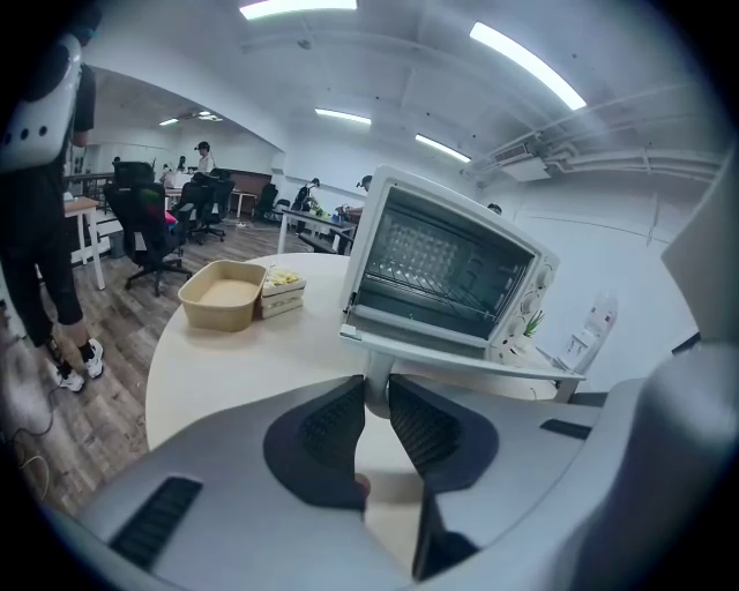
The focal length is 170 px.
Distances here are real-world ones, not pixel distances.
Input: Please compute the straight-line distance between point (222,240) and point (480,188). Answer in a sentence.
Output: distance from point (222,240) to point (480,188) is roughly 5.992 meters
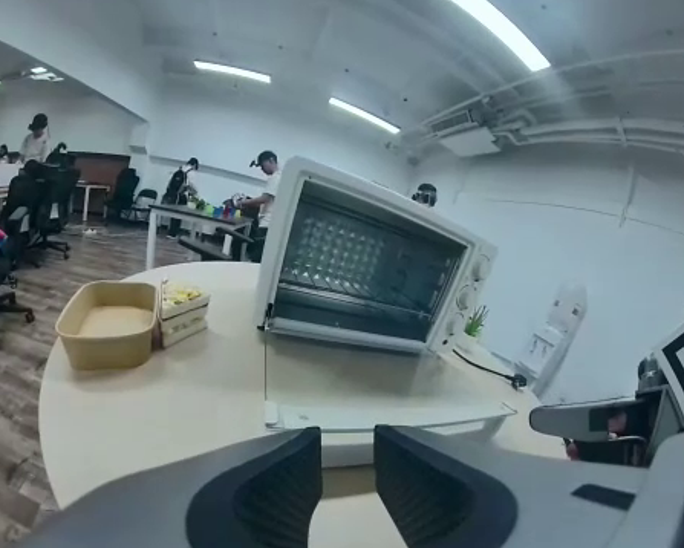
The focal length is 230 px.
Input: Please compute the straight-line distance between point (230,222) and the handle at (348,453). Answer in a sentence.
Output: distance from point (230,222) to the handle at (348,453) is roughly 2.037 meters
